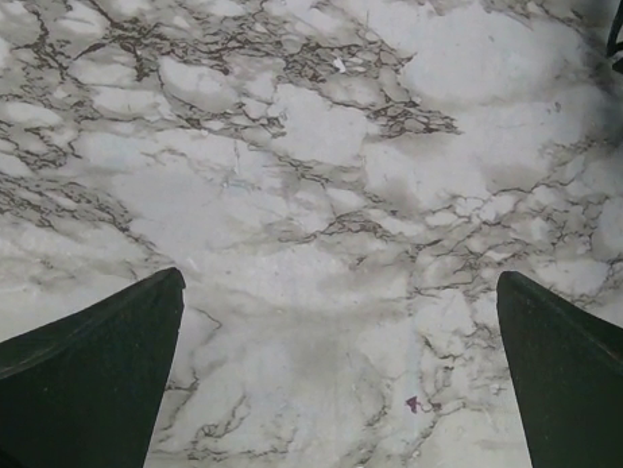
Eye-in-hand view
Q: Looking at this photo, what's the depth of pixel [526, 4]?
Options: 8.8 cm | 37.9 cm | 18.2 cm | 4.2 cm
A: 37.9 cm
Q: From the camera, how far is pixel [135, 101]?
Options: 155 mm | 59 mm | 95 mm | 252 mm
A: 252 mm
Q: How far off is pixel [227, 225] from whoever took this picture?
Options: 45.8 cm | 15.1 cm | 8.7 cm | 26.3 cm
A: 26.3 cm
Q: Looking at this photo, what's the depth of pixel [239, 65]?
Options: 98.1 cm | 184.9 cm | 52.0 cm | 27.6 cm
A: 27.6 cm
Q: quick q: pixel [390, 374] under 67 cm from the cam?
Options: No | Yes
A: Yes
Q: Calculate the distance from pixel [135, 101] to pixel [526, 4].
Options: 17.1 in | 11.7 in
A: 11.7 in
